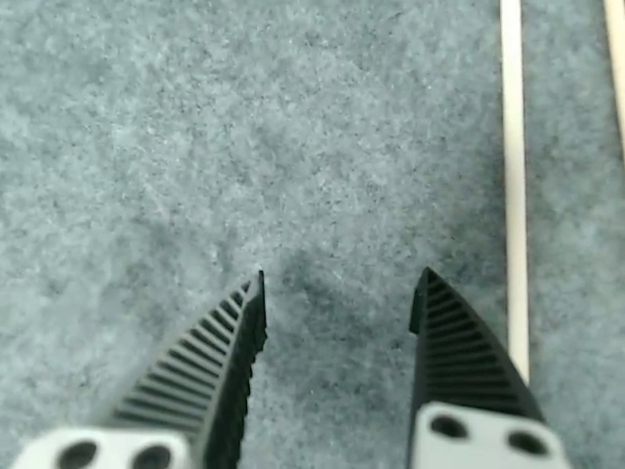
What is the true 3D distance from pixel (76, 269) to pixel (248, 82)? 7.5 cm
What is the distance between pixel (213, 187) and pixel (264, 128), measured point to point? 2.4 cm
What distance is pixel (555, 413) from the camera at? 13.6 cm
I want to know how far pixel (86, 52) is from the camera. 13.2 cm
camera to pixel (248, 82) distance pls 13.5 cm
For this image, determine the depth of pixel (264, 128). 13.5 cm
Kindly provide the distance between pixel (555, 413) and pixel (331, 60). 12.9 cm
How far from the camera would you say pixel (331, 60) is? 13.8 cm
